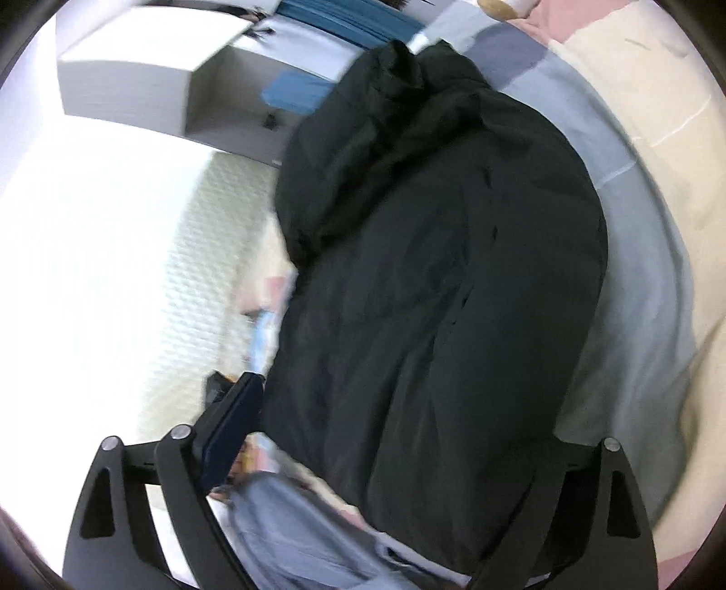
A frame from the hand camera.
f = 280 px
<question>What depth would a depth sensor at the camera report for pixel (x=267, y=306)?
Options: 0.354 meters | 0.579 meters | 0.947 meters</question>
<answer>0.947 meters</answer>
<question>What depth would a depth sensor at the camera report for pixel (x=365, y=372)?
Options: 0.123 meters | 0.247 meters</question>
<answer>0.247 meters</answer>
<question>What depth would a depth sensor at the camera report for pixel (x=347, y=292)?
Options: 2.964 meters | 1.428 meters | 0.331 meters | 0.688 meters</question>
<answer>0.331 meters</answer>
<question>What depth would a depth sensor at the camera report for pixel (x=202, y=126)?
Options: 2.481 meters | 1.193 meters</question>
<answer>1.193 meters</answer>
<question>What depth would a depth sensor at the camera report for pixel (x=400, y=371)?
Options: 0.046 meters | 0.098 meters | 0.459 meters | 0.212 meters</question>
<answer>0.212 meters</answer>
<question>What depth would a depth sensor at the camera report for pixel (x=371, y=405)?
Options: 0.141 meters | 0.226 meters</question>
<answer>0.226 meters</answer>
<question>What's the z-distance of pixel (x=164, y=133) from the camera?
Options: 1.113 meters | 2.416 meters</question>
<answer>1.113 meters</answer>
